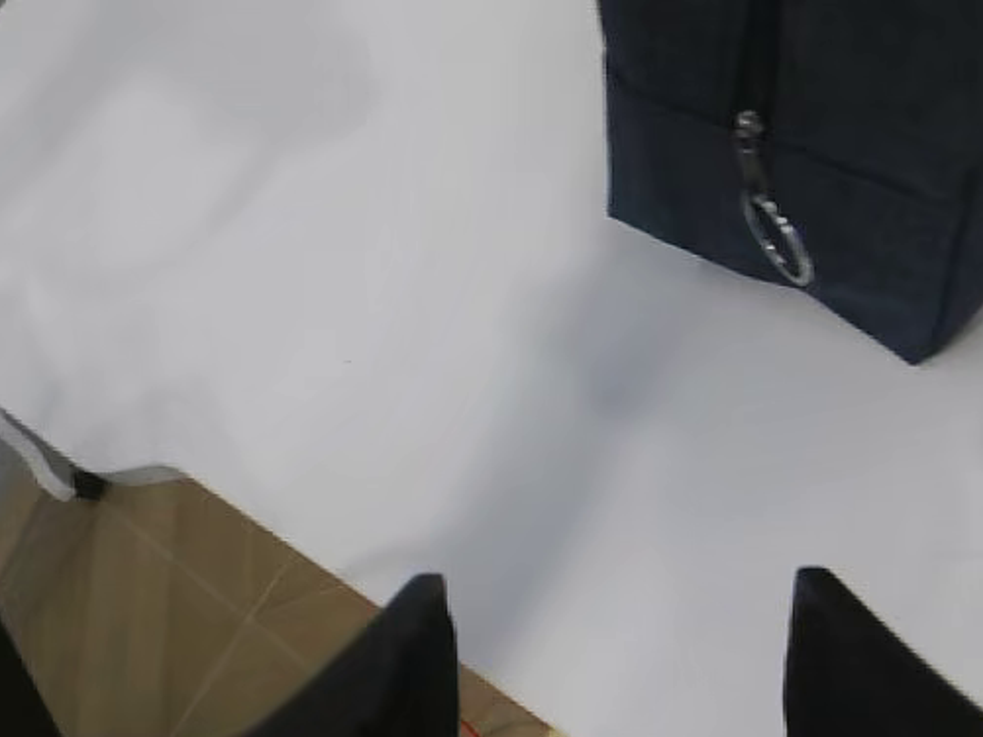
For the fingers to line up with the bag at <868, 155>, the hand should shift 62 mm right.
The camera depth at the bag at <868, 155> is 224 mm.
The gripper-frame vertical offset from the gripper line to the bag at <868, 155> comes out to 39 mm up.
